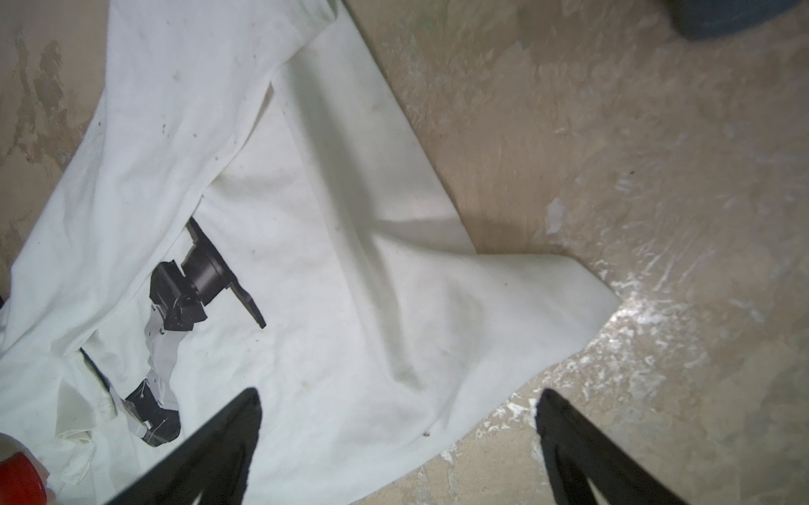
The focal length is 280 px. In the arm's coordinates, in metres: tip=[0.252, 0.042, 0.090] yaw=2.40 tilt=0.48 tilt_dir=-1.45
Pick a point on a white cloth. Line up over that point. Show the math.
White cloth: at (408, 330)
Spot straight below the gripper: (443, 326)
Error right in the image ≈ -0.021 m
Error up in the image ≈ -0.005 m
Image right, in the arm's axes = (cos(yaw), sin(yaw)) = (cos(2.40), sin(2.40)) = (-0.737, 0.675)
Image up, in the arm's axes = (-sin(yaw), cos(yaw)) = (-0.675, -0.737)
Move = error right · image right + error up · image up = -0.021 · (-0.737, 0.675) + (-0.005) · (-0.675, -0.737) = (0.019, -0.010) m
Goal = tip + move = (0.252, 0.042) + (0.019, -0.010) = (0.271, 0.032) m
Length of the move = √(0.019² + (-0.010)²) = 0.021 m
Lined up to begin with (within 0.02 m)? 0.021 ≥ 0.02, so no
